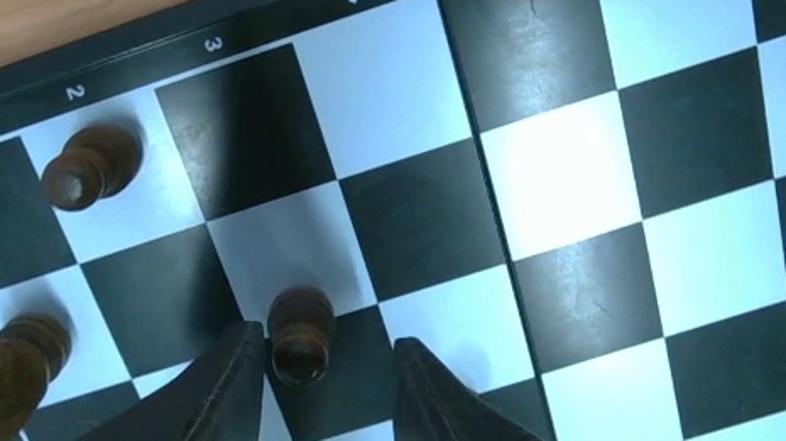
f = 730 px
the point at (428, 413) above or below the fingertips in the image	below
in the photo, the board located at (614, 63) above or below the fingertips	above
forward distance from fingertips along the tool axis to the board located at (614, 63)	5.3 cm
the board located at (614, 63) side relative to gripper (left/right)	right
